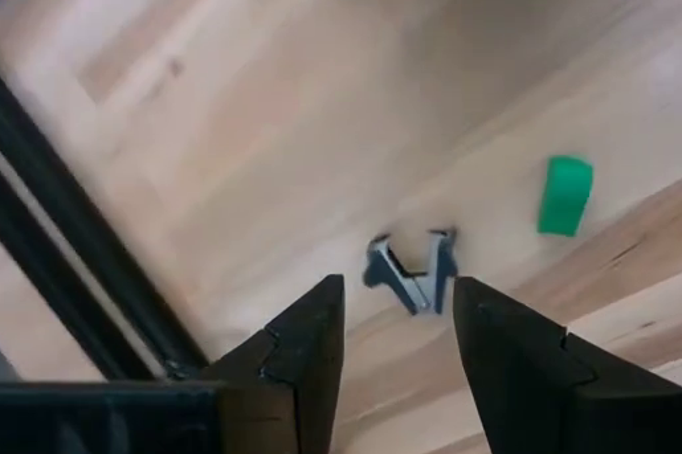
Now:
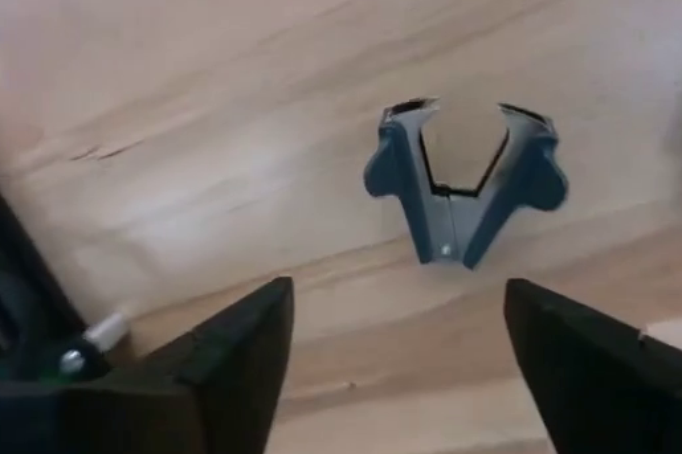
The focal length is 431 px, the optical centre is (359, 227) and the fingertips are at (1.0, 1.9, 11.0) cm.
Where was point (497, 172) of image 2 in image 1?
[433, 261]
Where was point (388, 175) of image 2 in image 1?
[378, 273]
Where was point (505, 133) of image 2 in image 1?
[430, 243]
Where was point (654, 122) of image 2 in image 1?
[514, 215]
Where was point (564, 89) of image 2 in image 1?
[462, 209]
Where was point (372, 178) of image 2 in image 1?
[368, 278]
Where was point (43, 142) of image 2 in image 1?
[199, 290]
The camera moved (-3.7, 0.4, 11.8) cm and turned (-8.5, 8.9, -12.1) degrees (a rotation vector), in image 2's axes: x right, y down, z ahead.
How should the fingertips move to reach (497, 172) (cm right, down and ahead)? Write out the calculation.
Match in image 1: (433, 261)
Lens distortion: small
Corrected for the turn = (433, 261) rotated by (8.5, -8.9, 12.1) degrees = (364, 205)
Parallax in x = 364 - 497 = -133 px
Pixels from centre = 364 - 359 = 5 px
Depth = (focal length * move right - pixels from centre * move ahead) / parallax = (431 * (-3.7) - 5 * 11.8) / (-133) = (-1594.7 - 59) / (-133) = -1653.7 / (-133) = 12.4 cm
Right of the camera = (x - centre x) * depth / focal length = (497 - 359) * 12.4 / 431 = 4.0 cm
Down from the camera = (y - centre y) * depth / focal length = (172 - 227) * 12.4 / 431 = -1.6 cm
From the fingertips = (right, down, depth) - fingertips = (4.0, -1.6, 12.4) - (1.0, 1.9, 11.0) = (3.0, -3.5, 1.4) cm
Would the fingertips close on that exact spot? no
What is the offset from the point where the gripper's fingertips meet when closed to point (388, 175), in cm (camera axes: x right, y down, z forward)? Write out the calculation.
Match in image 1: (378, 273)
Lens distortion: small
Corrected for the turn = (378, 273) rotated by (8.5, -8.9, 12.1) degrees = (308, 205)
Parallax in x = 308 - 388 = -80 px
Pixels from centre = 308 - 359 = -51 px
Depth = (focal length * move right - pixels from centre * move ahead) / parallax = (431 * (-3.7) - (-51) * 11.8) / (-80) = (-1594.7 - (-601.8)) / (-80) = -992.9 / (-80) = 12.4 cm
Right of the camera = (x - centre x) * depth / focal length = (388 - 359) * 12.4 / 431 = 0.8 cm
Down from the camera = (y - centre y) * depth / focal length = (175 - 227) * 12.4 / 431 = -1.5 cm
From the fingertips = (right, down, depth) - fingertips = (0.8, -1.5, 12.4) - (1.0, 1.9, 11.0) = (-0.2, -3.4, 1.4) cm
Would the fingertips close on that exact spot? no
